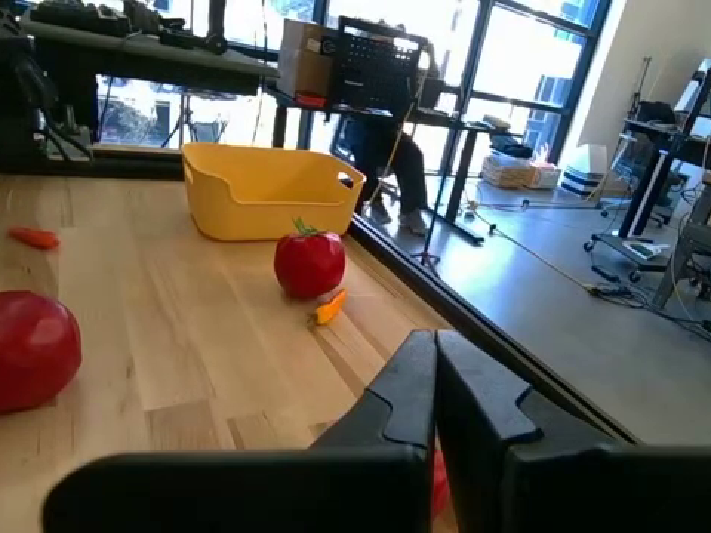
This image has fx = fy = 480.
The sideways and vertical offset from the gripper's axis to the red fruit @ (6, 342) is 216 millimetres left and 69 millimetres down.
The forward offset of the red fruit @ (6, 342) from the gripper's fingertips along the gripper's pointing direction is 125 millimetres.
